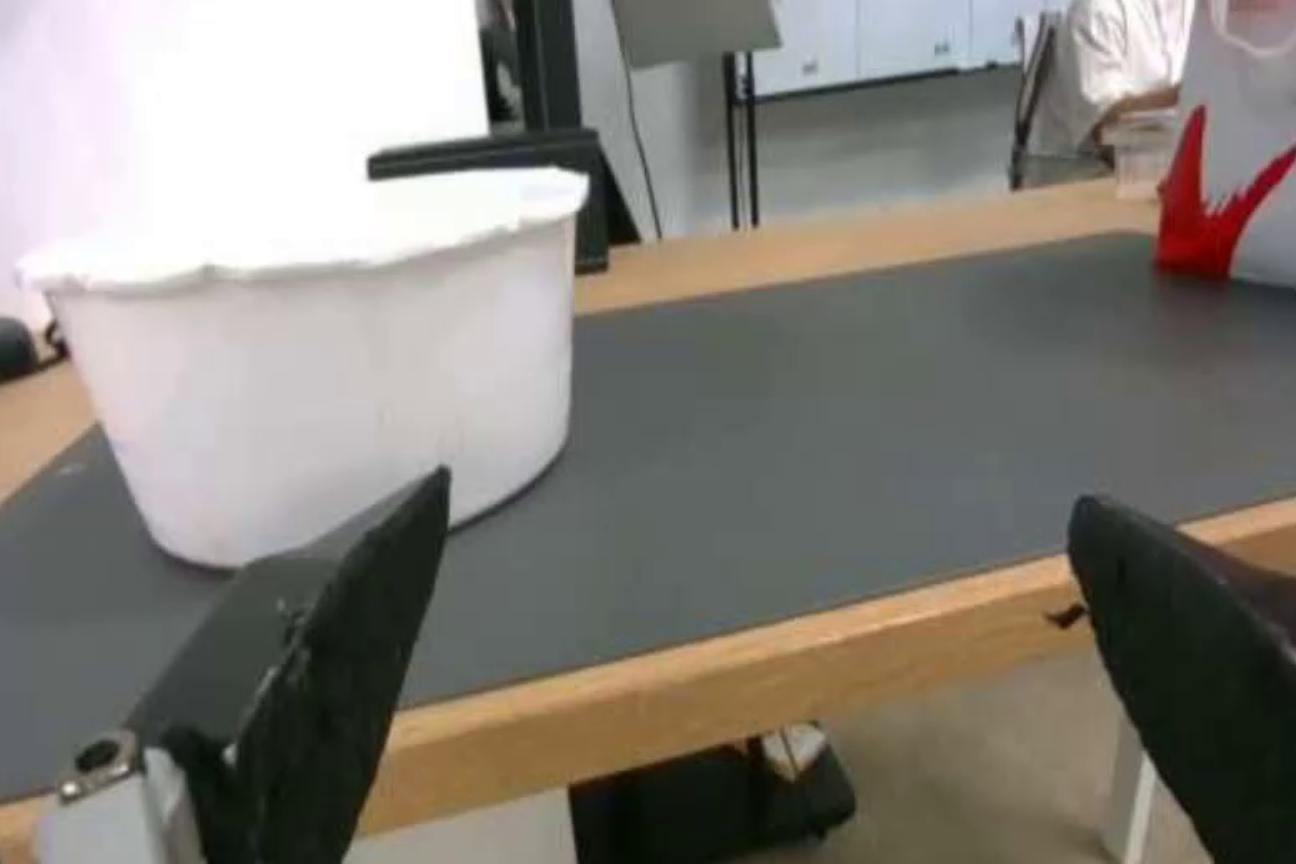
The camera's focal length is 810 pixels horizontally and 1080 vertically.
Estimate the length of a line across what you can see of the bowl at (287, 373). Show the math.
Real size ≈ 19.6 cm
Edge pixels: (94, 410), (572, 320)
Size in pixels = √((572 − 94)² + (410 − 320)²) = 486 px
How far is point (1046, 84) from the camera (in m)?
2.285
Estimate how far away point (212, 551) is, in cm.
32.9
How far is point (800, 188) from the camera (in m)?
3.161
